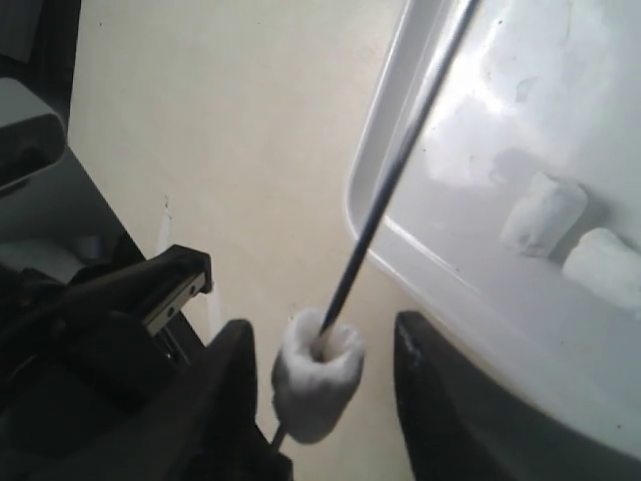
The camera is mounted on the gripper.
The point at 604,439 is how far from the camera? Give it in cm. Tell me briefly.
In this image, the depth of the point at 604,439 is roughly 16 centimeters.

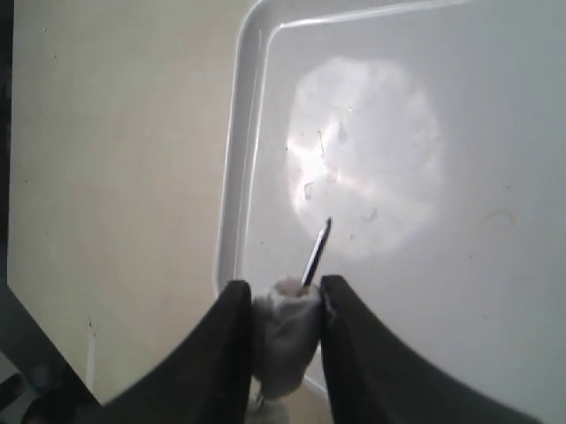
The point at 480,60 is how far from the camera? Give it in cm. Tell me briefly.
In this image, the depth of the point at 480,60 is roughly 16 centimeters.

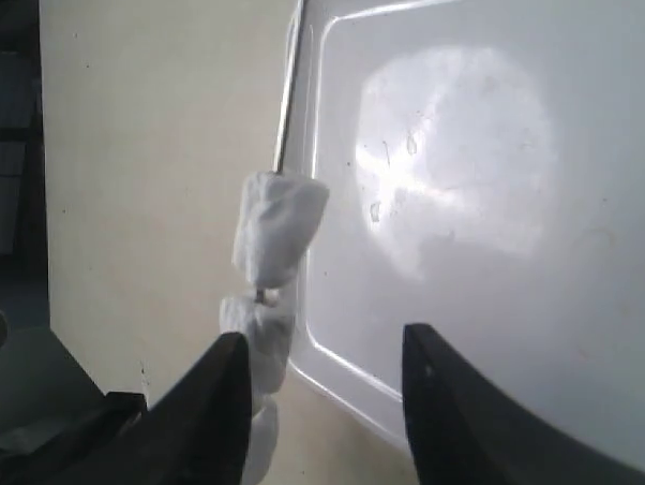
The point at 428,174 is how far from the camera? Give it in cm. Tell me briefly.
In this image, the depth of the point at 428,174 is roughly 21 centimeters.

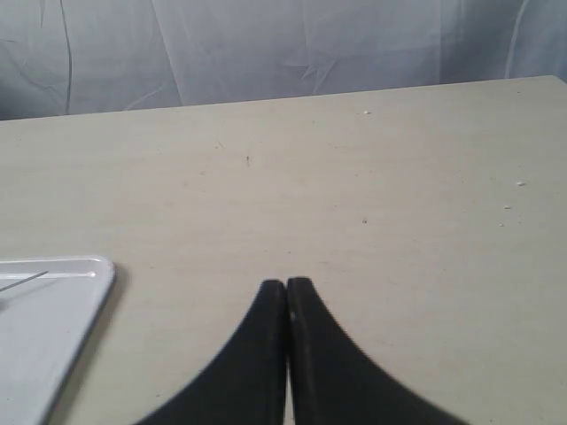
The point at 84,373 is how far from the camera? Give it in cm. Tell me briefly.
In this image, the depth of the point at 84,373 is roughly 31 centimeters.

